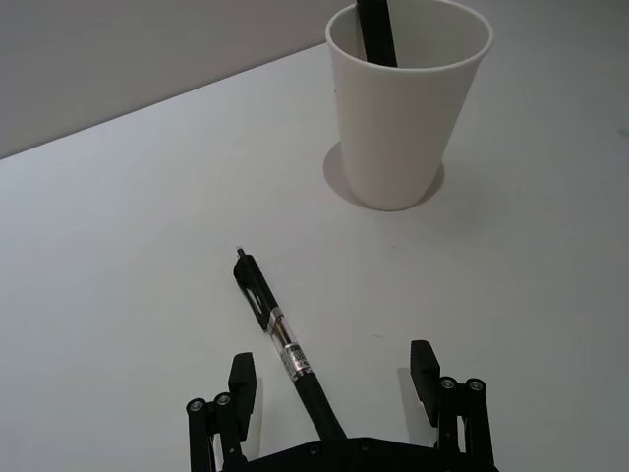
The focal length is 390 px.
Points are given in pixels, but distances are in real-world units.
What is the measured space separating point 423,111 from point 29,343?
25.0cm

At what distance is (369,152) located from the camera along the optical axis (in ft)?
0.765

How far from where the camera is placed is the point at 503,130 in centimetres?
34.0

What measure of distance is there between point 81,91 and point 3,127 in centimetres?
6.7

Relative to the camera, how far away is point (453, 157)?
1.029ft

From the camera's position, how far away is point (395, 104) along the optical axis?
19.7 centimetres

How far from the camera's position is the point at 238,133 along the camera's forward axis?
336 millimetres

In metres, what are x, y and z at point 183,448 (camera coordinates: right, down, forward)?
(-0.064, 0.105, 0.184)

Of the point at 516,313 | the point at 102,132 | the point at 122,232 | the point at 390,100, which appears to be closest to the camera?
the point at 390,100

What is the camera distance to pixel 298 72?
0.399 meters

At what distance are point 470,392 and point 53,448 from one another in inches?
7.61

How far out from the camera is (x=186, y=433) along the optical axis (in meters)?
0.188

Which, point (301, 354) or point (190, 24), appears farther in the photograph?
point (190, 24)

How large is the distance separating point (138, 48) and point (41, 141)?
120 millimetres

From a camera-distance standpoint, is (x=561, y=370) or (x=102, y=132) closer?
(x=561, y=370)

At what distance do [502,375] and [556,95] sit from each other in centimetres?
29.9

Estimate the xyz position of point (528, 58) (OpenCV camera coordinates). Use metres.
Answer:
(0.230, -0.186, 0.417)

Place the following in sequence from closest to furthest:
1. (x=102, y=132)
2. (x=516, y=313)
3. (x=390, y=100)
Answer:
(x=390, y=100), (x=516, y=313), (x=102, y=132)

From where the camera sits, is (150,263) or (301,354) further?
(150,263)

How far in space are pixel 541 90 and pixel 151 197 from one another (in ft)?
1.230

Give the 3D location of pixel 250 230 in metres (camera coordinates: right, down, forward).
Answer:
(-0.045, 0.000, 0.264)

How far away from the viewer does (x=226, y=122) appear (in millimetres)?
347

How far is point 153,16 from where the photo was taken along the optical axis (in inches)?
13.07
